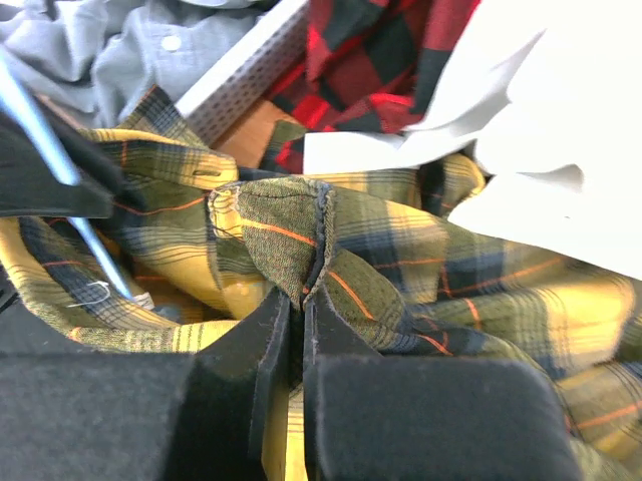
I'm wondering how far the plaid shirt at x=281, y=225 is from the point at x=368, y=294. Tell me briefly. That's roughly 2.4 in.
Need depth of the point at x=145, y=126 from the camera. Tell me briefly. About 10.0 in from the camera.
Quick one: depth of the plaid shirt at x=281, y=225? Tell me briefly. Looks like 5.0 in.
